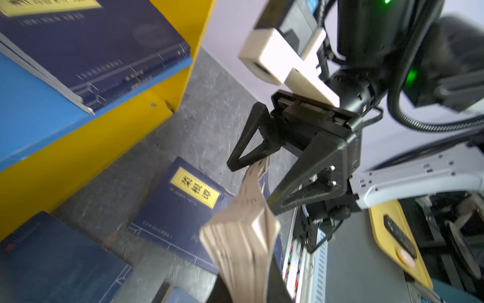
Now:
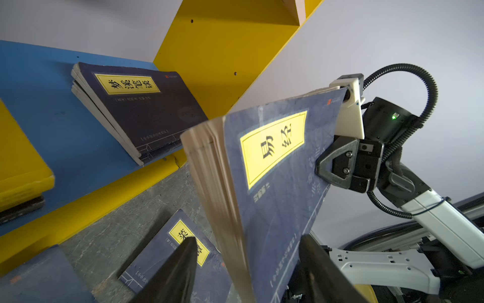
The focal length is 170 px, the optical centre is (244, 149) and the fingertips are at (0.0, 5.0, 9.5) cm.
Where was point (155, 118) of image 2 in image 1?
[97, 45]
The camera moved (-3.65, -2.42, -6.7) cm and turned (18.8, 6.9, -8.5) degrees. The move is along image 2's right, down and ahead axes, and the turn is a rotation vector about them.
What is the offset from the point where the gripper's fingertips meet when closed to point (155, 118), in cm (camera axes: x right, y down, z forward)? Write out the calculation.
In image 1: (97, 45)
Lens distortion: small
Corrected for the turn = (97, 45) rotated by (-18.8, -6.9, 8.5) degrees = (97, 84)
Shift in x = 97 − 155 = -58 px
Pixels from centre = 97 − 244 = -147 px
Depth = (focal length × move right − pixels from centre × move ahead) ÷ shift = (170 × (-3.65) − (-147) × (-6.7)) ÷ (-58) = (-620.5 − 984.9) ÷ (-58) = -1605.4 ÷ (-58) = 27.7 cm
Right of the camera ≈ -14.6 cm
Down from the camera ≈ -4.8 cm
Offset = (right, down, depth) − fingertips = (-14.6, -4.8, 27.7) − (0.0, 5.0, 9.5) = (-14.6, -9.8, 18.2) cm
Is that point where the fingertips would close? no
